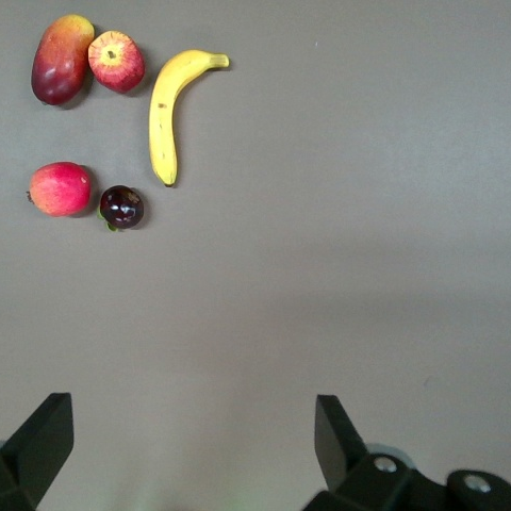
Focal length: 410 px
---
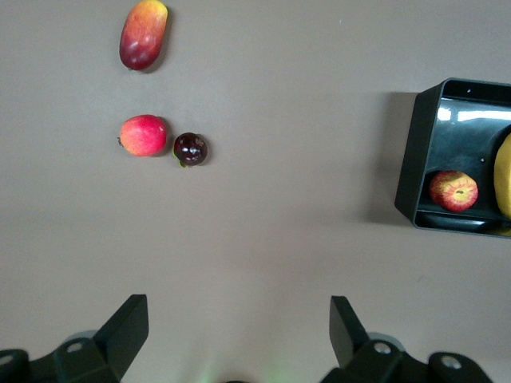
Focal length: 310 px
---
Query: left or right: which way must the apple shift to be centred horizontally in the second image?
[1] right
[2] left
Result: 2
